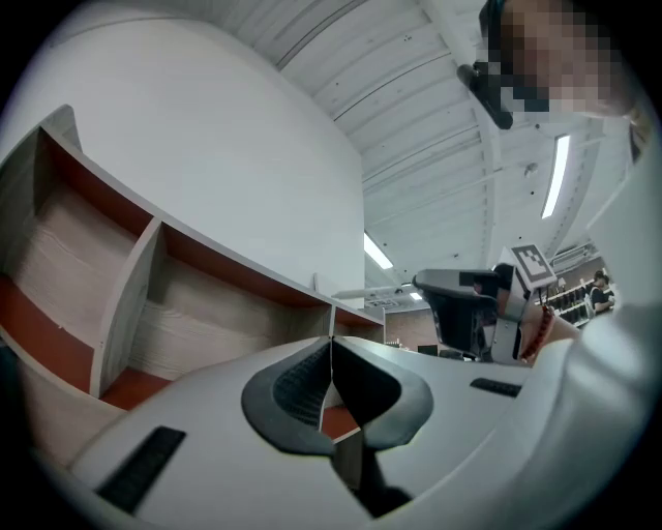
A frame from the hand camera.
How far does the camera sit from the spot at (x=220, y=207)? 29.9 centimeters
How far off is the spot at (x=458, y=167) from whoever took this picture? 129.3 centimeters
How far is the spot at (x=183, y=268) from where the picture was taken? 21.5 centimeters
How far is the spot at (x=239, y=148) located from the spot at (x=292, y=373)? 54.8 centimeters
